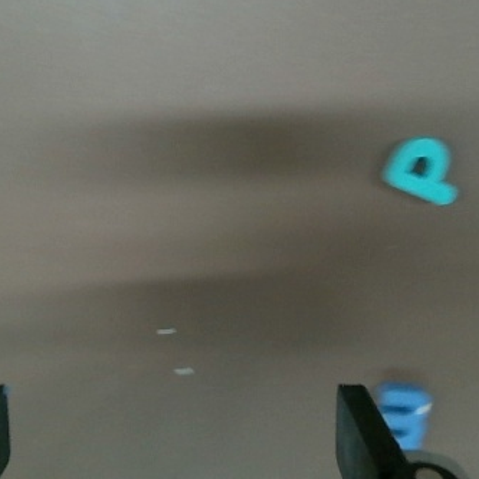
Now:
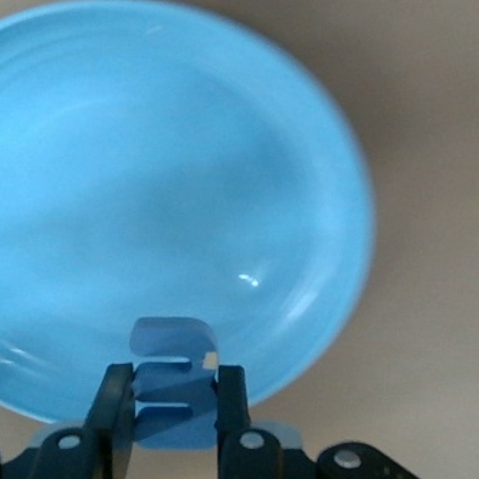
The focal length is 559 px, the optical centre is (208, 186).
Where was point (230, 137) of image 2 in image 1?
out of view
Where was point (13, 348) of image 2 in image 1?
out of view
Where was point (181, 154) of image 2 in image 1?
out of view
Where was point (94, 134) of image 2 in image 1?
out of view
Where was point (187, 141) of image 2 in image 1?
out of view
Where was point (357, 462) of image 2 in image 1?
on the gripper
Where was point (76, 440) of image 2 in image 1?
on the gripper
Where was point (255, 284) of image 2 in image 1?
out of view
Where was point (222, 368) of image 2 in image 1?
on the gripper
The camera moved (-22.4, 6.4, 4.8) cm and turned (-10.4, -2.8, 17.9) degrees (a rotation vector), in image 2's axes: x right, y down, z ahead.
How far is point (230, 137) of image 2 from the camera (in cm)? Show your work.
Same point in image 1: out of view, so can't triangulate
Depth by eye: about 22.3 cm
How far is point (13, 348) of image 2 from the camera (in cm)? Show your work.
Same point in image 1: out of view, so can't triangulate
Depth by eye: about 25.3 cm
